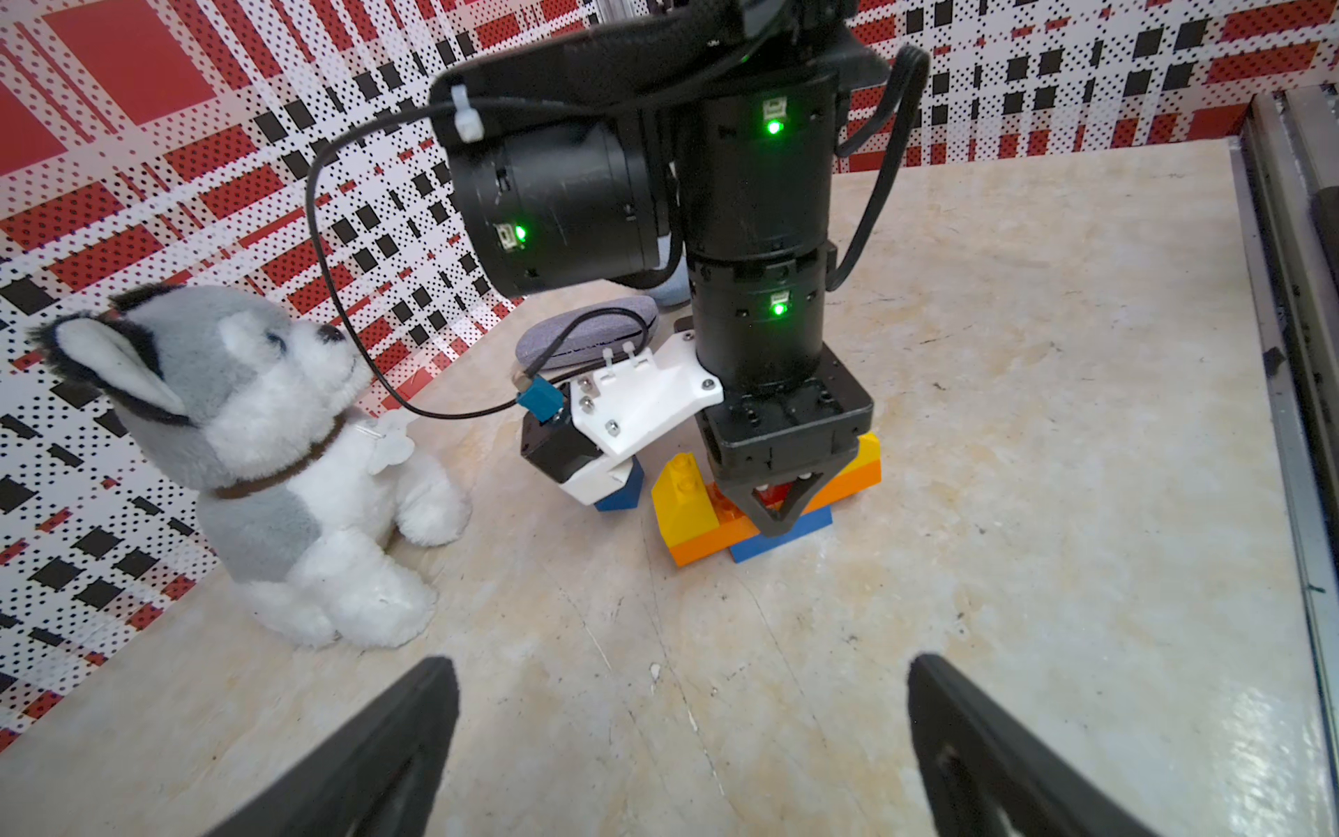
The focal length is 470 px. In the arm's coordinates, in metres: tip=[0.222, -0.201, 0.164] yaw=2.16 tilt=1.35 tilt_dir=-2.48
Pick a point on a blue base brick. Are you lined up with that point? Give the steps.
Blue base brick: at (800, 529)
Spot straight below the gripper: below the picture
Error right in the picture ~ 0.031 m
Error up in the picture ~ 0.133 m
Picture right, in the arm's axes = (cos(yaw), sin(yaw)) = (cos(2.16), sin(2.16)) = (-0.556, 0.831)
Picture up, in the arm's axes = (-sin(yaw), cos(yaw)) = (-0.831, -0.556)
Move = error right * picture right + error up * picture up = 0.031 * (-0.556, 0.831) + 0.133 * (-0.831, -0.556) = (-0.128, -0.048) m
New position = tip + move = (0.222, -0.201) + (-0.128, -0.048) = (0.094, -0.249) m
Distance to move = sqrt((-0.128)**2 + (-0.048)**2) = 0.137 m
Lined up (within 0.02 m)? 0.137 >= 0.02, so no
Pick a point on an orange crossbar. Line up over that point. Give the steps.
Orange crossbar: at (706, 542)
Spot straight below the gripper: below the picture
Error right in the picture ~ -0.021 m
Error up in the picture ~ 0.120 m
Picture right, in the arm's axes = (cos(yaw), sin(yaw)) = (cos(2.16), sin(2.16)) = (-0.556, 0.831)
Picture up, in the arm's axes = (-sin(yaw), cos(yaw)) = (-0.831, -0.556)
Move = error right * picture right + error up * picture up = -0.021 * (-0.556, 0.831) + 0.120 * (-0.831, -0.556) = (-0.088, -0.084) m
New position = tip + move = (0.222, -0.201) + (-0.088, -0.084) = (0.134, -0.285) m
Distance to move = sqrt((-0.088)**2 + (-0.084)**2) = 0.122 m
Lined up before moving (within 0.02 m)? 0.122 >= 0.02, so no
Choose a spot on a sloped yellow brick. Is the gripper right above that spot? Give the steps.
Sloped yellow brick: at (681, 496)
Spot straight below the gripper: below the picture
Error right in the picture ~ -0.027 m
Error up in the picture ~ 0.127 m
Picture right, in the arm's axes = (cos(yaw), sin(yaw)) = (cos(2.16), sin(2.16)) = (-0.556, 0.831)
Picture up, in the arm's axes = (-sin(yaw), cos(yaw)) = (-0.831, -0.556)
Move = error right * picture right + error up * picture up = -0.027 * (-0.556, 0.831) + 0.127 * (-0.831, -0.556) = (-0.091, -0.093) m
New position = tip + move = (0.222, -0.201) + (-0.091, -0.093) = (0.131, -0.294) m
Distance to move = sqrt((-0.091)**2 + (-0.093)**2) = 0.130 m
Lined up (within 0.02 m)? 0.130 >= 0.02, so no
